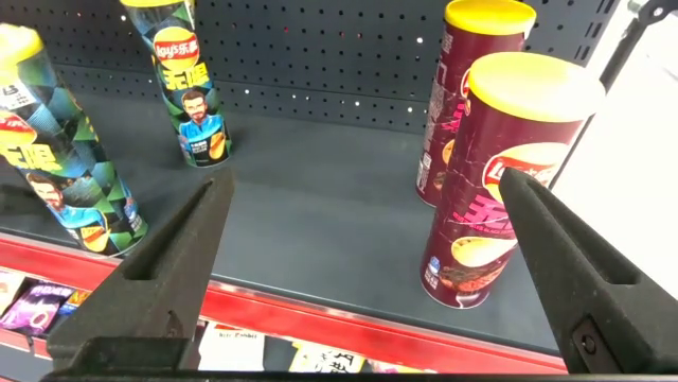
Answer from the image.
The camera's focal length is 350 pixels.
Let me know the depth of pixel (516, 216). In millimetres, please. 117
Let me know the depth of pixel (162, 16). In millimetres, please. 324
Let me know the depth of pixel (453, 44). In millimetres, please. 277
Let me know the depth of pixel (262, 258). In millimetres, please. 355
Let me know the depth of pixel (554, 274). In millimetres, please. 93
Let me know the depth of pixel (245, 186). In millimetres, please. 434
